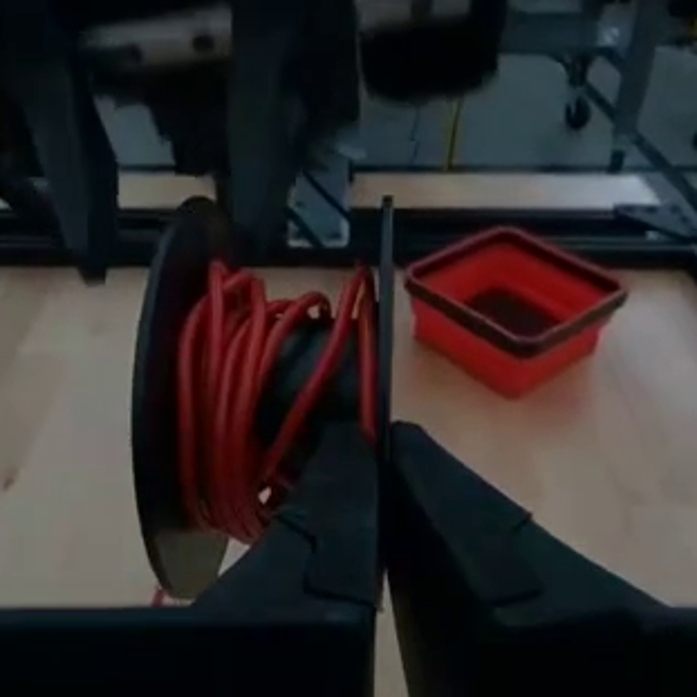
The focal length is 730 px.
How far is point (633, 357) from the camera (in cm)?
51.1
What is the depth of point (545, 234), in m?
0.637
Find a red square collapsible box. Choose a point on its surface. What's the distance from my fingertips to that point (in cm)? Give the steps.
Where the fingertips would meet: pixel (378, 457), depth ≈ 10.9 cm
Red square collapsible box: pixel (514, 303), depth ≈ 54.5 cm
Forward = object depth − fingertip depth = 54.5 − 10.9 = 43.6 cm
Right of the fingertips ≈ 14.4 cm
Down from the fingertips ≈ -4.1 cm
Total distance = √(forward² + right² + down²) = √(43.6² + 14.4² + (-4.1)²) = 46.1 cm
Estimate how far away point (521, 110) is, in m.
3.029
